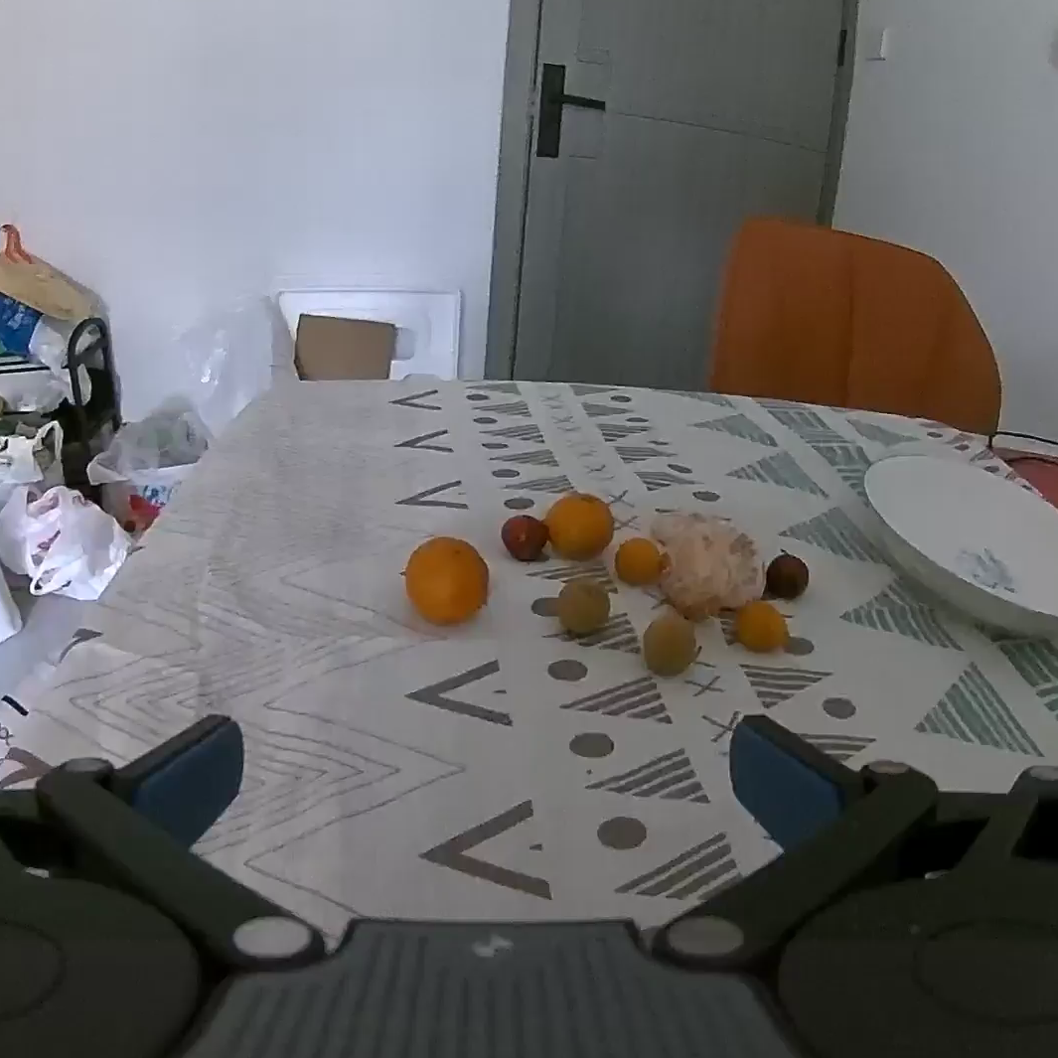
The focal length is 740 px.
[request] The larger orange at pixel column 445, row 575 — how wide is it in reality? [centimetres] Round it.
[reply] about 4 cm
[request] What's the distance between the larger orange at pixel column 445, row 575 and the red fruit at pixel column 523, row 534? [centimetres] Round it.
[reply] about 7 cm
[request] Is the larger orange at pixel column 445, row 575 nearer the camera than the red fruit at pixel column 523, row 534, or is it the reverse?
[reply] the larger orange
